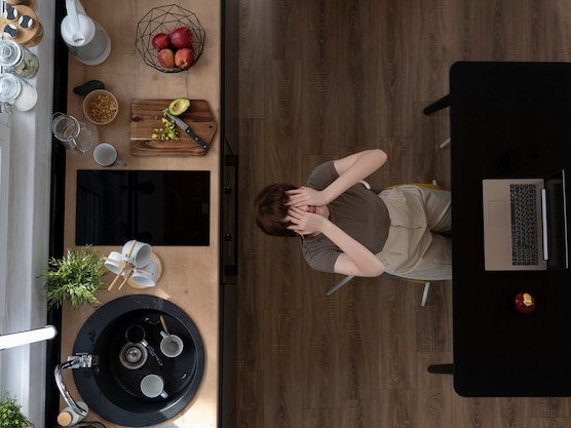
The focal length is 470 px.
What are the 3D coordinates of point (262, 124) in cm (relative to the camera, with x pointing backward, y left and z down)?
(-286, 14, -54)

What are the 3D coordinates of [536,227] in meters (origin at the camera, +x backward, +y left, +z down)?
(-1.93, -1.04, 0.06)

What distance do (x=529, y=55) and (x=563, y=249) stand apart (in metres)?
1.55

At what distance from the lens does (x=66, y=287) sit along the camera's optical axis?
6.04 feet

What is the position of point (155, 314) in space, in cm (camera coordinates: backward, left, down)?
(-206, 56, 44)

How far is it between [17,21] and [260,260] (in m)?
1.64

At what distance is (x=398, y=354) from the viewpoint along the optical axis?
272cm

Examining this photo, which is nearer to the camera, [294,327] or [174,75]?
[174,75]

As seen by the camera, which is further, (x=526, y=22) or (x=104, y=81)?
(x=526, y=22)

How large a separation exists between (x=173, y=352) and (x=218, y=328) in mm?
221

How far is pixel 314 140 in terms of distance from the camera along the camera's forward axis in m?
2.84

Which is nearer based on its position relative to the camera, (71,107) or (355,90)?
(71,107)

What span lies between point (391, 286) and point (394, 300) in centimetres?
8

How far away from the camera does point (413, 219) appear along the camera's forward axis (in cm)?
217

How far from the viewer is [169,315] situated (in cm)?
202

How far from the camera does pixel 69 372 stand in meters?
1.95

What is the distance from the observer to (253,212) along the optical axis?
2.81 meters

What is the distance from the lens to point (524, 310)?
1839 mm

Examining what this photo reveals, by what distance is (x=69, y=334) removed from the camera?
6.45 feet

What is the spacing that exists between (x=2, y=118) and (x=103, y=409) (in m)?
1.21

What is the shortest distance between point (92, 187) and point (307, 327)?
1.42 metres
